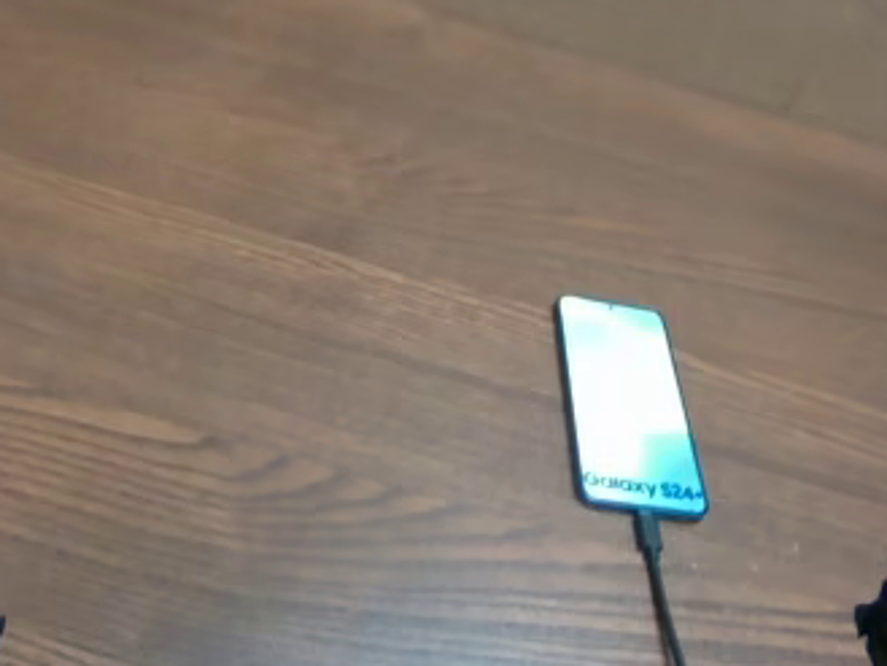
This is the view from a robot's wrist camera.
Along the viewing direction, how far away is the phone? 20 in.
Looking at the image, is the phone situated on the gripper's left or right? Right.
